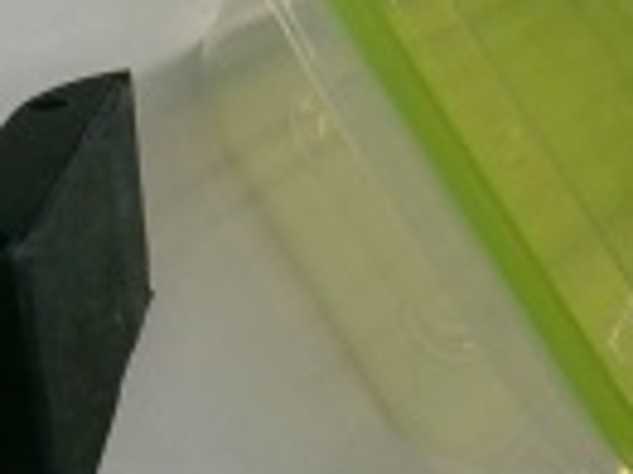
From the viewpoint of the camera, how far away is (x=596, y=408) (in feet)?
0.425

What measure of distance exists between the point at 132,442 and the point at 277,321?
0.031 m

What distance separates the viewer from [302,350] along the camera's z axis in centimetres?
16.4

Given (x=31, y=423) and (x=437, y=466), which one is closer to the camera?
(x=31, y=423)

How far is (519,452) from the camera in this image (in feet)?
0.590

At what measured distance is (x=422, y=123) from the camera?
4.98 inches

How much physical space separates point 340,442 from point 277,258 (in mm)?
30

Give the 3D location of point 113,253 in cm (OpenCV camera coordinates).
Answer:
(-1.9, 0.1, 9.9)

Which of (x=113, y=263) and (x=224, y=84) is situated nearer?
(x=113, y=263)

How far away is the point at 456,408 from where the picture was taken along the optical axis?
17.4cm

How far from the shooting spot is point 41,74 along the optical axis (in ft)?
0.510

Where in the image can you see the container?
(587, 65)

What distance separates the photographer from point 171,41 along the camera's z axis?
172mm

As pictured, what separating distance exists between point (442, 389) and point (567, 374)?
46 mm

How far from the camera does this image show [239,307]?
161 mm

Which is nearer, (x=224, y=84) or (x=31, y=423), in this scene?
(x=31, y=423)

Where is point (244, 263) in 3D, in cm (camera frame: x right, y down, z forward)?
(-1.1, 0.4, 16.4)
